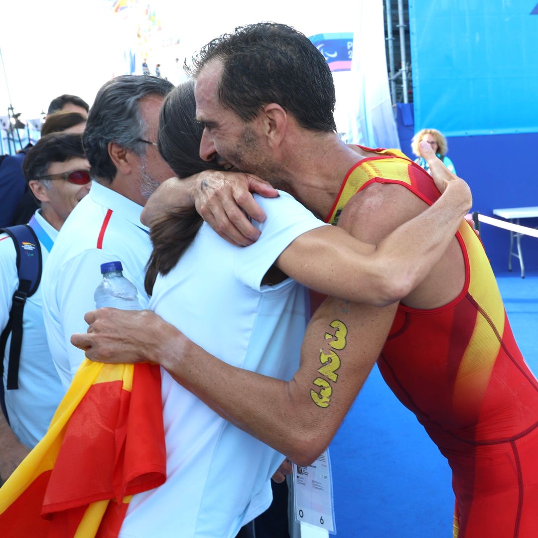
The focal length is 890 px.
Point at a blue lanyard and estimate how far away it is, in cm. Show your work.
Location: (41, 233)
Endpoints: (31, 218), (51, 248)
Span in the image = sqrt((51 - 31)^2 + (248 - 218)^2) = 36 px
Physical span: about 9.2 cm
Distance from the camera = focal length * physical span / span in the image = 890 * 9.2 / 36 = 227.4 cm
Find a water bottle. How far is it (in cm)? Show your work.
Location: (115, 289)
Endpoints: (101, 263), (127, 309)
Span in the image = sqrt((127 - 101)^2 + (309 - 263)^2) = 53 px
Physical span: about 8.7 cm
Distance from the camera = focal length * physical span / span in the image = 890 * 8.7 / 53 = 146.1 cm
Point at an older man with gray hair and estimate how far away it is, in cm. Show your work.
Location: (107, 210)
Endpoints: (64, 385), (146, 77)
Span in the image = sqrt((146 - 64)^2 + (385 - 77)^2) = 319 px
Physical span: about 67.0 cm
Distance from the camera = focal length * physical span / span in the image = 890 * 67.0 / 319 = 186.9 cm
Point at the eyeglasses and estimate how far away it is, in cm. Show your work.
Location: (71, 177)
Endpoints: (36, 177), (91, 178)
Span in the image = sqrt((91 - 36)^2 + (178 - 177)^2) = 55 px
Physical span: about 14.9 cm
Distance from the camera = focal length * physical span / span in the image = 890 * 14.9 / 55 = 241.1 cm
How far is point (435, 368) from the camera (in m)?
1.447
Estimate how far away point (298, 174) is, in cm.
148.0
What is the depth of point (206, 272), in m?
1.346
